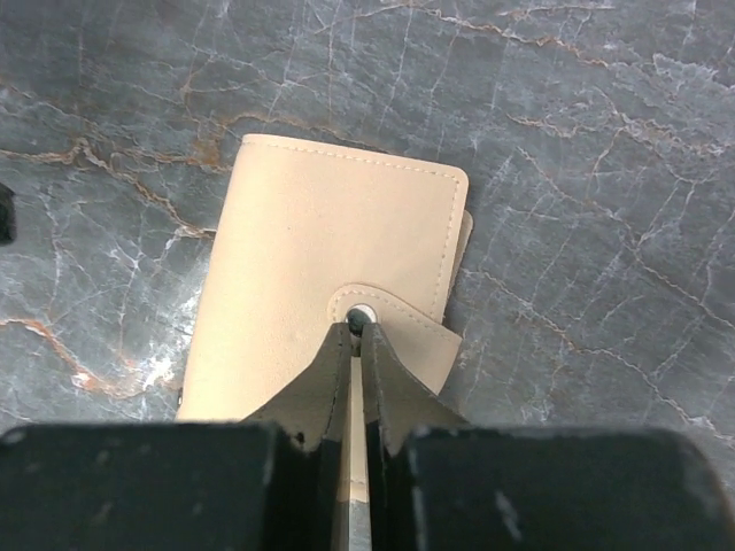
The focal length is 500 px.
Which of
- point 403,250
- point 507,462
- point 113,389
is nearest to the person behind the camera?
point 507,462

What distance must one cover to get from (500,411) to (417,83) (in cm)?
11.3

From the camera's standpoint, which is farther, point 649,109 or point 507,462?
point 649,109

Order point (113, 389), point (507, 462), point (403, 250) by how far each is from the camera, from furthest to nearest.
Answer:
1. point (113, 389)
2. point (403, 250)
3. point (507, 462)

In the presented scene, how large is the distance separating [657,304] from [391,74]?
0.116 metres

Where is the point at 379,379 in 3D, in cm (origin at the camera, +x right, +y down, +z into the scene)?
(0.2, 2.1, 9.8)

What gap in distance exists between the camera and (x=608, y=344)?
16.3 centimetres

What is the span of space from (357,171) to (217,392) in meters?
0.083

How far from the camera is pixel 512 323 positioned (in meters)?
0.165

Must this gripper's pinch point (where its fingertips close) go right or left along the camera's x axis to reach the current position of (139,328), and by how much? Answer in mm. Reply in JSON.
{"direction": "left", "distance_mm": 78}

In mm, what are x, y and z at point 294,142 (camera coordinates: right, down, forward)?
(-24, -44, 164)

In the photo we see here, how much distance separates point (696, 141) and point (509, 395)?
102 mm

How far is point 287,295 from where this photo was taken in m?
0.156

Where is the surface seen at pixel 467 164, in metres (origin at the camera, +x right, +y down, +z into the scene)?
(0.033, -0.037, 0.164)

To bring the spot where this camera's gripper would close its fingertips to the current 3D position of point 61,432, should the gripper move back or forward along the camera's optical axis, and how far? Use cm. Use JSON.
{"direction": "back", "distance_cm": 11.6}

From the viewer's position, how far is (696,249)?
0.525ft

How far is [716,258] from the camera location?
16.0cm

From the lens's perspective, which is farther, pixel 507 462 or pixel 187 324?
pixel 187 324

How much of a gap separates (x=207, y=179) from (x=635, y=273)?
0.480ft

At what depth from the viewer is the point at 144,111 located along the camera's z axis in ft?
0.560

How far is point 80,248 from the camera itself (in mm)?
174

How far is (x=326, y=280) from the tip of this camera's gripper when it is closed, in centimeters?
2.0

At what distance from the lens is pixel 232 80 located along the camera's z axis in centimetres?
16.8

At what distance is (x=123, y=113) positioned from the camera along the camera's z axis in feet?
0.561

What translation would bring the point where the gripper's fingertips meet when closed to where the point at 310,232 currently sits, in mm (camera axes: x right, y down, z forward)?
(-15, -31, 6)

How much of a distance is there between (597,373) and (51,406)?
7.55 inches
